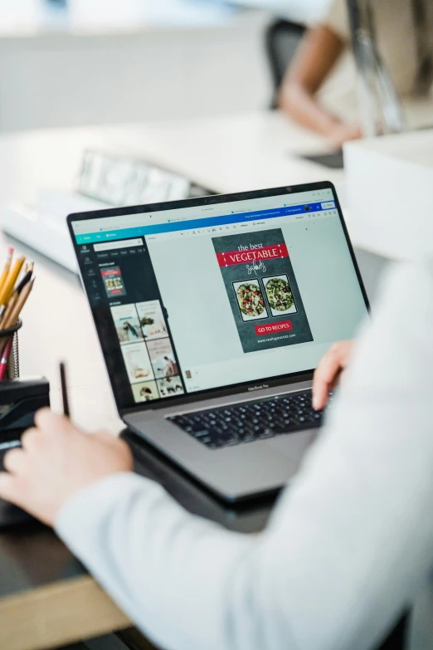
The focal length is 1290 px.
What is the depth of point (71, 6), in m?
5.081
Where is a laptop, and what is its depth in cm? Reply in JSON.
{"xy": [222, 324], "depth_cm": 152.4}
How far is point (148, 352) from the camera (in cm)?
148.7
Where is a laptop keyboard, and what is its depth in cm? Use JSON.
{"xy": [250, 420], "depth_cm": 143.2}
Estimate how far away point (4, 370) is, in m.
1.489
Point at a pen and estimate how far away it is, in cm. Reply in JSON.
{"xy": [65, 389], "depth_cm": 143.4}
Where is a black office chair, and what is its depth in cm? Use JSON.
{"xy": [281, 50], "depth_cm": 397.2}
